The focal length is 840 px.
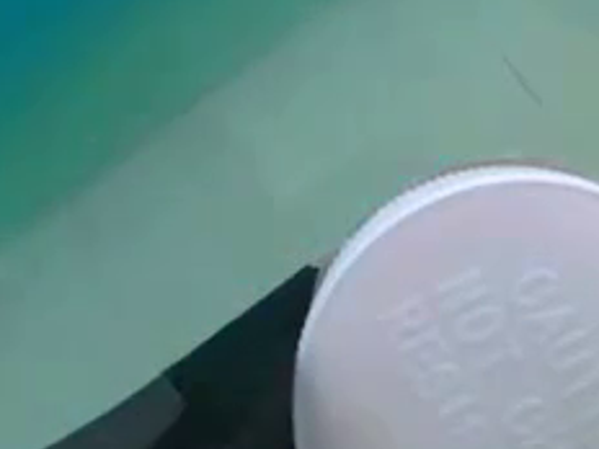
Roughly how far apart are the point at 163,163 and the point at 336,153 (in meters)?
0.035

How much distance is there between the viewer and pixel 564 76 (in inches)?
6.42

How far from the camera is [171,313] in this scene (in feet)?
0.570

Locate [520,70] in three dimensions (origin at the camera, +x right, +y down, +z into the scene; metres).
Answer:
(0.046, -0.032, 0.165)

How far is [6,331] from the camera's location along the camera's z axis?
17.9 cm

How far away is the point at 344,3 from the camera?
173 mm

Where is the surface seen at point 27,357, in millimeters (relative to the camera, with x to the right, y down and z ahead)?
(-53, 26, 178)

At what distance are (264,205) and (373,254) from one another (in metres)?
0.096

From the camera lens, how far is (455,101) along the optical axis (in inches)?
6.58

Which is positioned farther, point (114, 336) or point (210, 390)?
point (114, 336)

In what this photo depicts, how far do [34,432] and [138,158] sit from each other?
0.057 meters

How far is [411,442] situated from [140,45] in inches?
4.95

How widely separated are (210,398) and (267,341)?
1.2 cm

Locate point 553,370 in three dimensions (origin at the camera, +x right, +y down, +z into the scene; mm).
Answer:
(23, 13, 73)

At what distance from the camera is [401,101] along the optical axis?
169mm

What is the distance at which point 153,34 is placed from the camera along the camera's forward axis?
0.588 ft

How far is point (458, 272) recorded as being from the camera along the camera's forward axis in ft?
0.248

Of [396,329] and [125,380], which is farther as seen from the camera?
[125,380]

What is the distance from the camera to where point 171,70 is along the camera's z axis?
0.583 feet

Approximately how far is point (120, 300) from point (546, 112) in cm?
9.4
